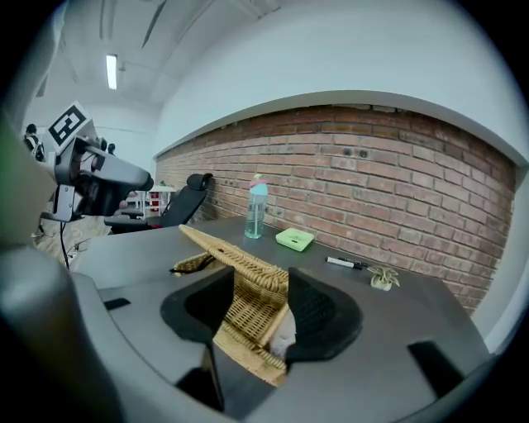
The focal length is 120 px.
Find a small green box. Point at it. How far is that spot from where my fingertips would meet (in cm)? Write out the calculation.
Where the fingertips would meet: pixel (256, 266), depth: about 10.7 cm
Small green box: pixel (293, 238), depth: about 52.1 cm
Ahead = object depth - fingertip depth = 52.1 - 10.7 = 41.4 cm
Right of the fingertips: about 13.3 cm
Down from the fingertips: about 7.7 cm
Distance = sqrt(ahead^2 + right^2 + down^2) = sqrt(41.4^2 + 13.3^2 + 7.7^2) = 44.2 cm
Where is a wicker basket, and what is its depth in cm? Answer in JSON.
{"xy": [258, 311], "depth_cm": 20.0}
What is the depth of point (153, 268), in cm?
24.6
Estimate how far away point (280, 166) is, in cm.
67.7
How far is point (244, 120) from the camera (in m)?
0.809
